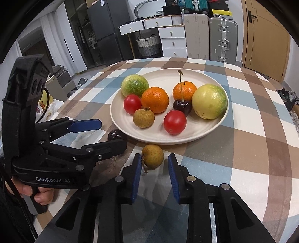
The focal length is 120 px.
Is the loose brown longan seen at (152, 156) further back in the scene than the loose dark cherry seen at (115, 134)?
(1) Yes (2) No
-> (2) No
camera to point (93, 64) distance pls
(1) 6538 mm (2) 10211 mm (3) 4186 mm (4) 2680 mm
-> (4) 2680 mm
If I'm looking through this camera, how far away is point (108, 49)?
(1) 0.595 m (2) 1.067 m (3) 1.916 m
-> (3) 1.916 m
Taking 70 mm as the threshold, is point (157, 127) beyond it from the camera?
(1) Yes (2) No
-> (1) Yes
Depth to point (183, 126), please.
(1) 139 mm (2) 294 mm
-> (1) 139 mm
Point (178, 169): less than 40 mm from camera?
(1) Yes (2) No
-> (2) No
